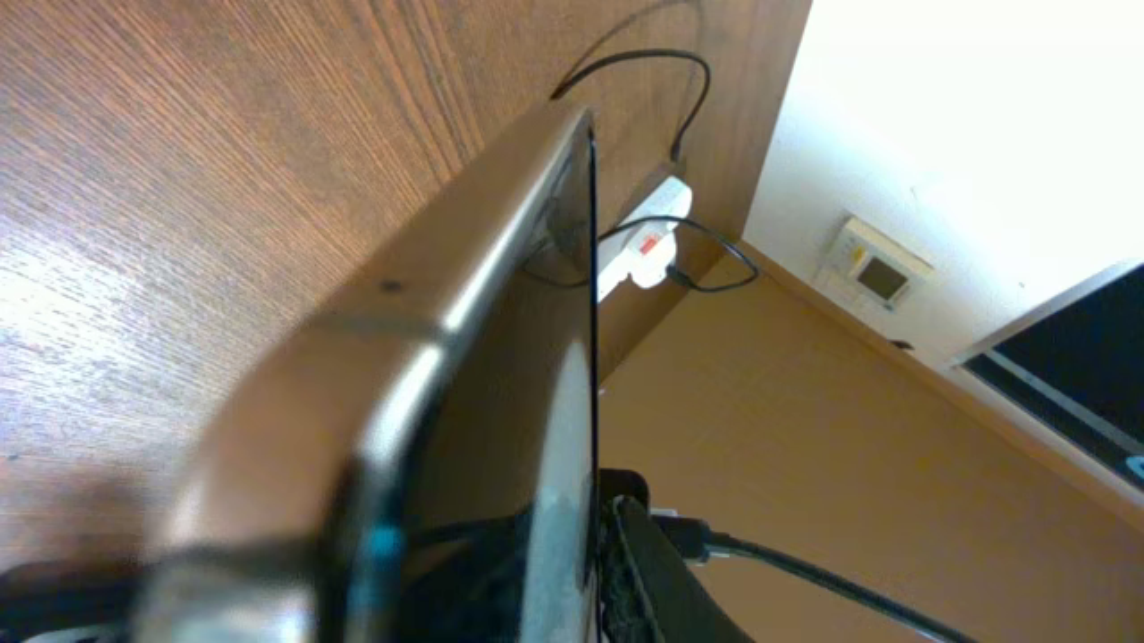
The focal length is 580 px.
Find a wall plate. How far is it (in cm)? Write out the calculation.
Pixel: (880, 268)
Opposite edges: (835, 240), (913, 291)
Span in pixels = √((913 − 835)² + (291 − 240)²) = 93 px
Actual span ≈ 12.4 cm
Depth = focal length × actual span ÷ span in pixels = 580 × 12.4 ÷ 93 = 77.3 cm
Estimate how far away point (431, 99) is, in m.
0.29
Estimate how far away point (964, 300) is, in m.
0.73
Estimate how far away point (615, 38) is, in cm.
37.3
